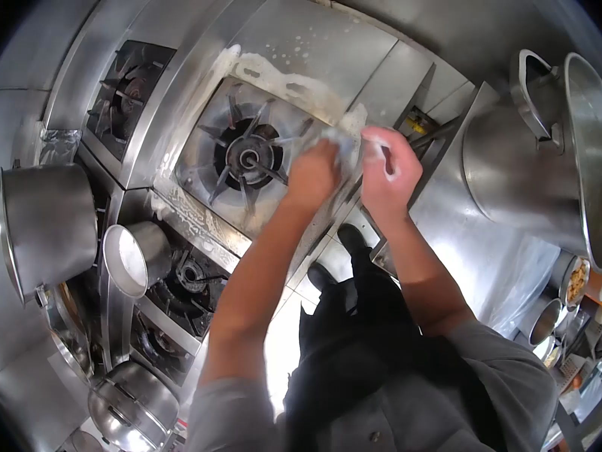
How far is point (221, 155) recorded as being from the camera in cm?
55.4

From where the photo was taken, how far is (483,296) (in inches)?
13.97

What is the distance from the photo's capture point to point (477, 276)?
0.357 m

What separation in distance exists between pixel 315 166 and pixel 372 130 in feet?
0.496

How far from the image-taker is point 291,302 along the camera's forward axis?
51.83 inches

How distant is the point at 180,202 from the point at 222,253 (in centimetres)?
17.3

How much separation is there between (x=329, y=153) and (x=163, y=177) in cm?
44.5

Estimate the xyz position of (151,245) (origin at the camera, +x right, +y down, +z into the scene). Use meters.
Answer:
(-0.381, 0.047, 0.499)

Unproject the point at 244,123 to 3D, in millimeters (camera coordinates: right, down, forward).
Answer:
(-144, -258, 531)

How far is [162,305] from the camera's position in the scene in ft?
2.002

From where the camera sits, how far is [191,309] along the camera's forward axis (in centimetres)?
62.5

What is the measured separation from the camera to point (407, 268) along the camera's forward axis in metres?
0.306

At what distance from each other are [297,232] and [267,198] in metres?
0.171

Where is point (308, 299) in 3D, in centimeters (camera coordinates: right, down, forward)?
(4.0, 42.9, 130.1)

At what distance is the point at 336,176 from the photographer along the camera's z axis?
1.321ft

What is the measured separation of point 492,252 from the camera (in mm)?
343
